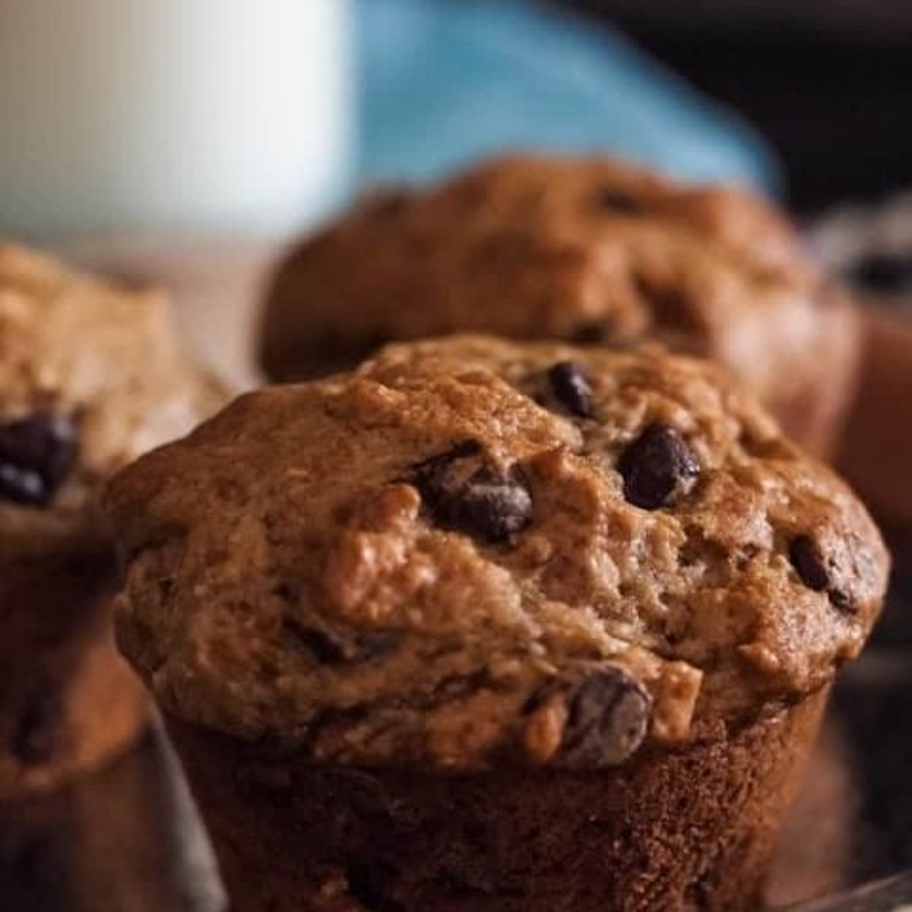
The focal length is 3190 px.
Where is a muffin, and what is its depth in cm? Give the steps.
Pixel: (574, 282)
Edges: (289, 259), (854, 310)
Span in pixels = sqrt((854 - 289)**2 + (310 - 259)**2) = 567 px
True span ~ 7.2 cm
Depth = focal length * true span / span in pixels = 3190 * 7.2 / 567 = 40.5 cm
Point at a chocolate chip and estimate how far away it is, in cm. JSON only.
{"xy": [601, 717], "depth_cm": 28.5}
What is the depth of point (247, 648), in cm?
29.1
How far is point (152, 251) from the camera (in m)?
0.483
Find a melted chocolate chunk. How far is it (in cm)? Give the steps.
Pixel: (474, 494)
Edges: (417, 466), (531, 521)
Span in pixels = sqrt((531 - 417)**2 + (521 - 466)**2) = 127 px
True span ~ 1.2 cm
Depth = focal length * true span / span in pixels = 3190 * 1.2 / 127 = 30.1 cm
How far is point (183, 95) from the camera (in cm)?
50.1
